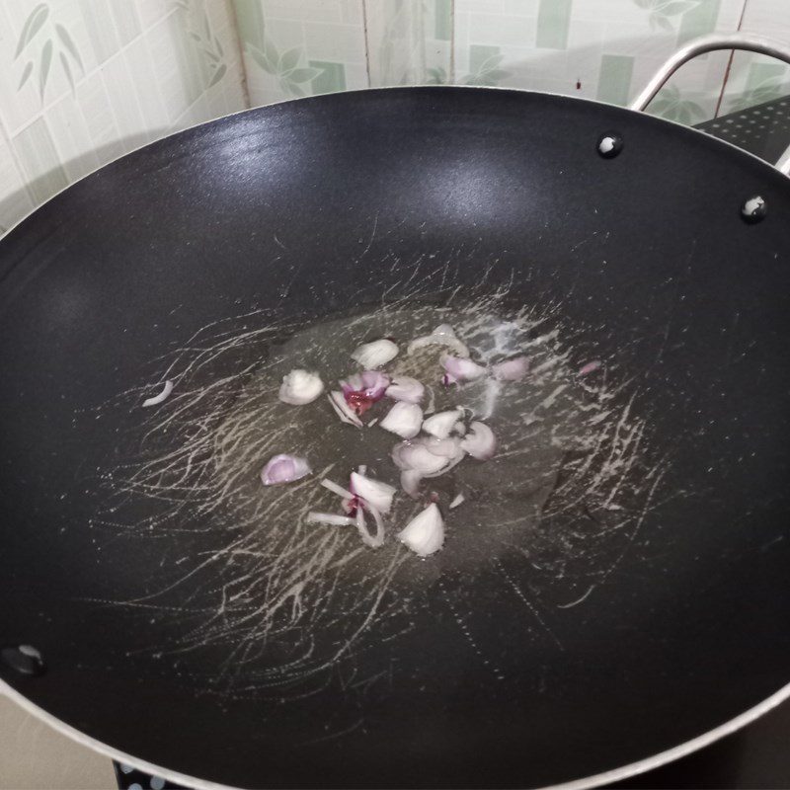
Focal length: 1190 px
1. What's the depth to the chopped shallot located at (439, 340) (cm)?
Roughly 52.8 centimeters.
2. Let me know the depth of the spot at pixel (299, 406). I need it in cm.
Roughly 50.5 centimeters.
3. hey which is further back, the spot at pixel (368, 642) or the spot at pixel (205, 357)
The spot at pixel (205, 357).
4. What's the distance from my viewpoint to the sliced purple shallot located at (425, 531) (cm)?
Roughly 45.7 centimeters.
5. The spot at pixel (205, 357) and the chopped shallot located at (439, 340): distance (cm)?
Roughly 10.3 centimeters.
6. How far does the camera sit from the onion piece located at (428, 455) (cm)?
Roughly 48.4 centimeters.
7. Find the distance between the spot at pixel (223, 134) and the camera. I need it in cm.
Roughly 52.9 centimeters.
